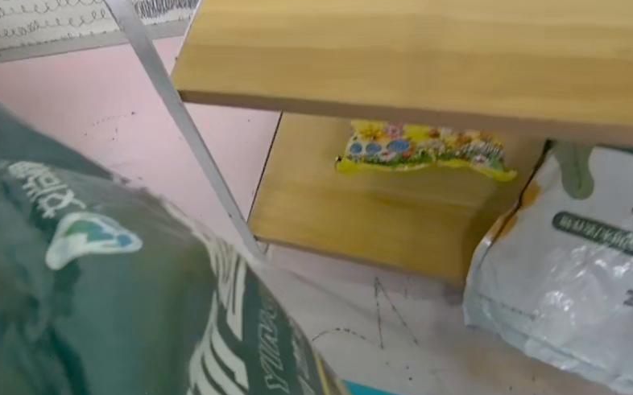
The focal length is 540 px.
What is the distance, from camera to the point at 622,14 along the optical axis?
0.859 ft

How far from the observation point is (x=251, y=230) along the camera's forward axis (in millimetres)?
437

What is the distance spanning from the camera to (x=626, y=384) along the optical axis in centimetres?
33.9

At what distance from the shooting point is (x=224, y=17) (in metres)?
0.301

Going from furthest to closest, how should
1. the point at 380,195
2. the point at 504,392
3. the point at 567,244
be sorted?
the point at 380,195 > the point at 504,392 > the point at 567,244

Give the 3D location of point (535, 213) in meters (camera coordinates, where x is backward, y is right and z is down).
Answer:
(-0.374, 0.125, 0.009)

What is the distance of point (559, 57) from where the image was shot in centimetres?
25.6

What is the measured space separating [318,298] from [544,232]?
158 millimetres

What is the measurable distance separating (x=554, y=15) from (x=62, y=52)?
575mm

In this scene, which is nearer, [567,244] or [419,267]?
[567,244]

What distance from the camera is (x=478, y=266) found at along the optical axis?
385mm

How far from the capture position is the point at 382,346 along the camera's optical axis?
1.371 feet

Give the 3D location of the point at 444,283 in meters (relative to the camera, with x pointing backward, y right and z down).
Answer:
(-0.435, 0.087, 0.059)

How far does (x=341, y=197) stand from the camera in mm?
439

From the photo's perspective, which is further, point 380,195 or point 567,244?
point 380,195

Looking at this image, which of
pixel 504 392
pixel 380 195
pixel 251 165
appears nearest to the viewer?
pixel 504 392

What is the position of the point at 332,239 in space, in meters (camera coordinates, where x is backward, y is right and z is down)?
(-0.424, 0.007, 0.029)

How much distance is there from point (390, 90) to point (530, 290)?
0.168 metres

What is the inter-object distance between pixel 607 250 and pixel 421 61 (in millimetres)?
169

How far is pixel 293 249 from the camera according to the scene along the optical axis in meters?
0.461

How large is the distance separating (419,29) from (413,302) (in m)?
0.214

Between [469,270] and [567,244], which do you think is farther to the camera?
[469,270]
